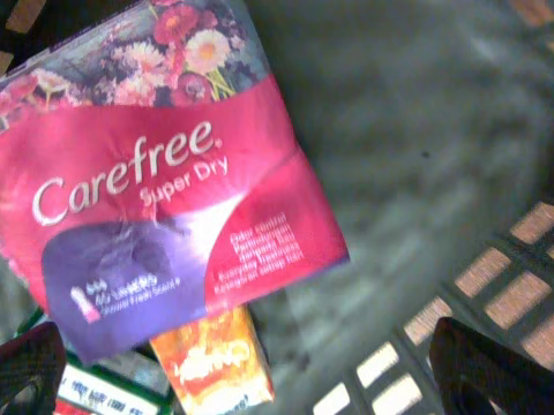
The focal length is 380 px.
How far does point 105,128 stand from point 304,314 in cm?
15.3

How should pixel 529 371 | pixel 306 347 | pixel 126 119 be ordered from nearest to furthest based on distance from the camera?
pixel 529 371 < pixel 126 119 < pixel 306 347

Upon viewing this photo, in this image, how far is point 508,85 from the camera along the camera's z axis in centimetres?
18.7

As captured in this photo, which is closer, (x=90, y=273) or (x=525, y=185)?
(x=90, y=273)

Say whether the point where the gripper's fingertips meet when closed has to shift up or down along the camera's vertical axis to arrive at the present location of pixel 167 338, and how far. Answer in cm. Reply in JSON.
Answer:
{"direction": "down", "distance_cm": 3.4}

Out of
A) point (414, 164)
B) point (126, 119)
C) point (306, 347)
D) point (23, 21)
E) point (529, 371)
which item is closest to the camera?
point (529, 371)

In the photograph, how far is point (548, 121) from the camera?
0.187 metres

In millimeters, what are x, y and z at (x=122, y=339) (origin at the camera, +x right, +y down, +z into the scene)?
(-59, 50, 138)

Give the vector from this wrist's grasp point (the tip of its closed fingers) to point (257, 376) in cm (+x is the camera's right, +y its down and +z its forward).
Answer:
(-0.3, 5.7, 10.6)

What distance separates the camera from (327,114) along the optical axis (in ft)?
0.618

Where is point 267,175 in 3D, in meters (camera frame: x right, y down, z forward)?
(-0.004, -0.011, 0.133)

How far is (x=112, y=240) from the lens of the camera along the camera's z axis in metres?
0.131

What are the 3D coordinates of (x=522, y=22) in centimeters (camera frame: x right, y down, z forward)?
(10.2, -7.8, 16.3)

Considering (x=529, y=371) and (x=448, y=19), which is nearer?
(x=529, y=371)

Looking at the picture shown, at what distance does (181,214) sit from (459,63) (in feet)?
0.489

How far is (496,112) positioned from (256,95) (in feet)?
0.434

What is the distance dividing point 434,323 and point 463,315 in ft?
0.050

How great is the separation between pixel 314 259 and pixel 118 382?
141 mm

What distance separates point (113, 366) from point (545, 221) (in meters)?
0.231

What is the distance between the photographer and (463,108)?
19.1 cm

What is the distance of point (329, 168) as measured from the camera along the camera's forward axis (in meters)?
0.197

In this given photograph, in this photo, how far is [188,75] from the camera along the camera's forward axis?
0.404 ft

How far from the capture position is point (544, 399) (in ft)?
0.210

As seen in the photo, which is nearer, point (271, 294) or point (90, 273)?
point (90, 273)

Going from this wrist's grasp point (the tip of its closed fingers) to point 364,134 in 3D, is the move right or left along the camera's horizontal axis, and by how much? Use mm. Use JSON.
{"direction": "right", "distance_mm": 51}

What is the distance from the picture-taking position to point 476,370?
0.081 m

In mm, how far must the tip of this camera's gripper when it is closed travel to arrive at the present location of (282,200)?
56
